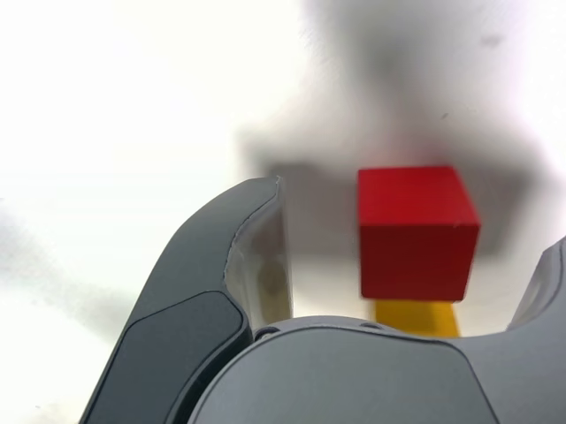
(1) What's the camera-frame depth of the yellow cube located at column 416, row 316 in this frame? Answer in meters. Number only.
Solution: 0.174
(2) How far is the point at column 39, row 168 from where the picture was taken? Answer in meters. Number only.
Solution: 0.182
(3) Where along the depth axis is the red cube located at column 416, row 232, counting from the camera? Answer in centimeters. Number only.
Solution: 11.6
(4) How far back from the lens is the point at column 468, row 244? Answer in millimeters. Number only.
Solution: 115
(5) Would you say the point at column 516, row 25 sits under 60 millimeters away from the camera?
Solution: no
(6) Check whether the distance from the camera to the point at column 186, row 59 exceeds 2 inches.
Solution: yes
